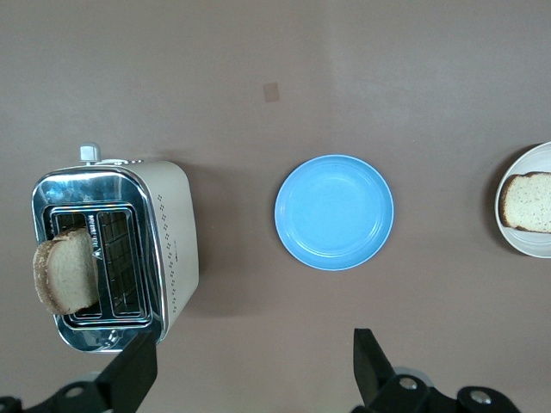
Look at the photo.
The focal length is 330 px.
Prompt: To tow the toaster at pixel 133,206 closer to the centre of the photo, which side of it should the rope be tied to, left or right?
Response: right

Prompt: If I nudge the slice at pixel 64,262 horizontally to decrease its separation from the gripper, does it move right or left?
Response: right

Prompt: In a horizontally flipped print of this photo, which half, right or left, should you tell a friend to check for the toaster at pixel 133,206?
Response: right

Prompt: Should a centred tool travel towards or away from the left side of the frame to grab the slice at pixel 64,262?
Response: towards

